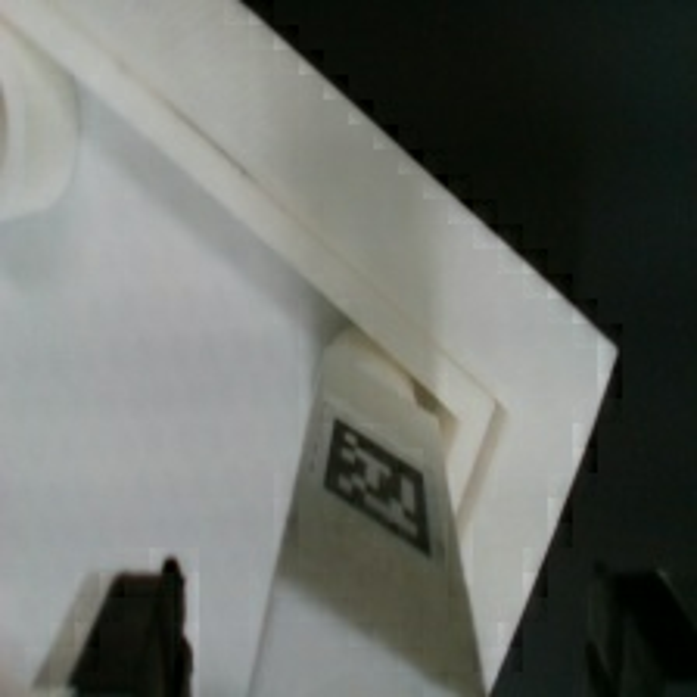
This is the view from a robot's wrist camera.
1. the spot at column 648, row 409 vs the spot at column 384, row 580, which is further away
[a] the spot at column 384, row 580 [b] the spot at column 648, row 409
b
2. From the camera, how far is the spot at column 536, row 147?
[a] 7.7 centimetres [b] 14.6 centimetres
b
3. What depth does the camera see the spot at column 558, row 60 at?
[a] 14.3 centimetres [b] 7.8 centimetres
a
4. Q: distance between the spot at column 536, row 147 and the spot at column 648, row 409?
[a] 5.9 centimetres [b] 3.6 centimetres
a
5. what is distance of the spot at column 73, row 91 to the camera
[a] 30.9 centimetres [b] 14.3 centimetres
b
